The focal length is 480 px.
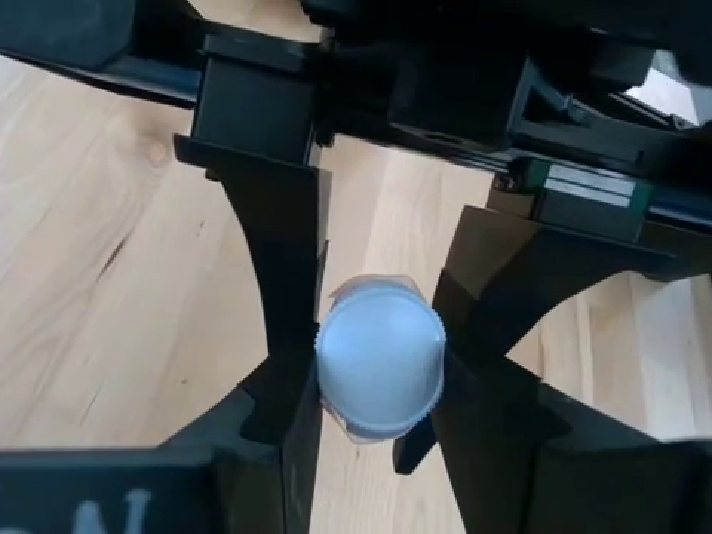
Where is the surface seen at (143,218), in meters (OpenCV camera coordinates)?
(-0.128, -0.029, 0.283)

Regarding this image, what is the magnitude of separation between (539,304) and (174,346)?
0.685 feet

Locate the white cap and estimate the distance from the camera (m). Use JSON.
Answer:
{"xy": [373, 356], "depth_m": 0.090}

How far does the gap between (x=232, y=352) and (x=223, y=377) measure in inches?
0.59

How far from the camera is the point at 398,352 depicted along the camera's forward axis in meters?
0.091

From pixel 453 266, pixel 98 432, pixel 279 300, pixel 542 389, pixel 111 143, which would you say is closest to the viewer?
pixel 542 389

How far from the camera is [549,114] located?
10.1 cm

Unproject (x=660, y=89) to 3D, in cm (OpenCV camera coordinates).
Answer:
(35.9, -20.9, 57.6)

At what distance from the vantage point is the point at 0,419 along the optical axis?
8.49 inches

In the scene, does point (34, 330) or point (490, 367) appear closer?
point (490, 367)

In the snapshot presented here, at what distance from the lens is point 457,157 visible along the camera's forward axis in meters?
0.112

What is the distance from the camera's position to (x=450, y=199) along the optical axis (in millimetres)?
383

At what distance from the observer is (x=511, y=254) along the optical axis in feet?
0.332

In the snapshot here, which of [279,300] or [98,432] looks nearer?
[279,300]

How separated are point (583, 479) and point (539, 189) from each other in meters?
0.066

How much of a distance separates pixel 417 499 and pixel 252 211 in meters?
0.233

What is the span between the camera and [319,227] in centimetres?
10.2

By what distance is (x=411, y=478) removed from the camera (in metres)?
0.277
